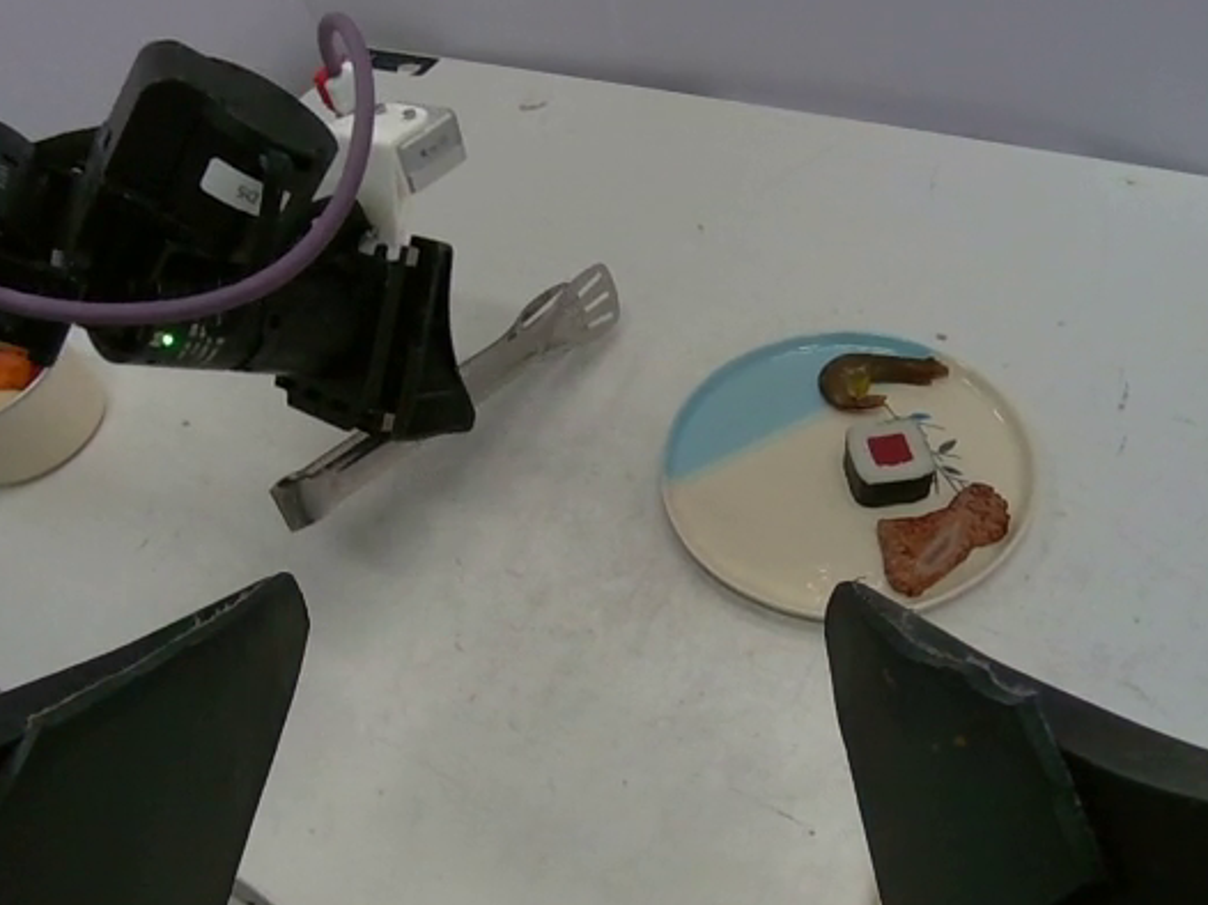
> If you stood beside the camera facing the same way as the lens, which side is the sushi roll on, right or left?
right
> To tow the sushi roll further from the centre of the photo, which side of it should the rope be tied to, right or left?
right
